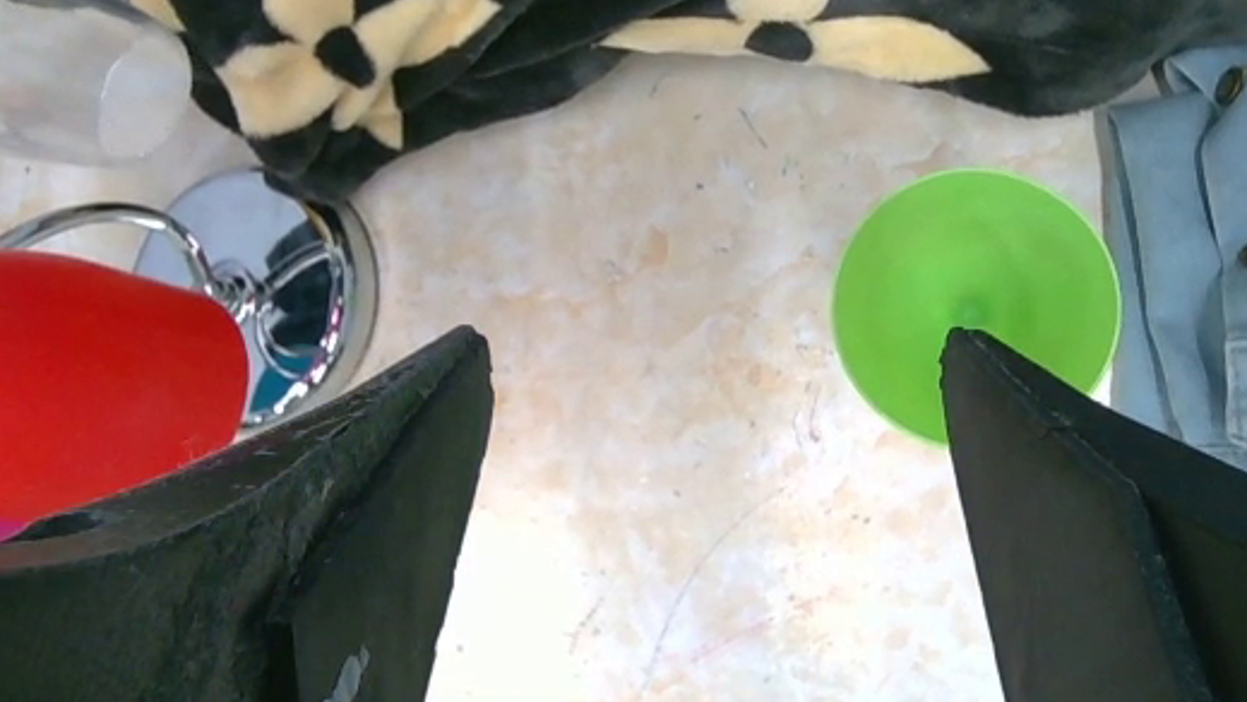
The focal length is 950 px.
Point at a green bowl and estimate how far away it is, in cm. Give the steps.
Position in the image: (988, 251)
Endpoints: (836, 346), (1105, 249)
Apparent span = √((1105 − 836)² + (346 − 249)²) = 286 px
Physical span ≈ 8.3 cm
Distance = focal length × physical span / apparent span = 950 × 8.3 / 286 = 27.6 cm
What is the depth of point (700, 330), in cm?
46.3
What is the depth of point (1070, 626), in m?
0.096
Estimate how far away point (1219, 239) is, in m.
0.389
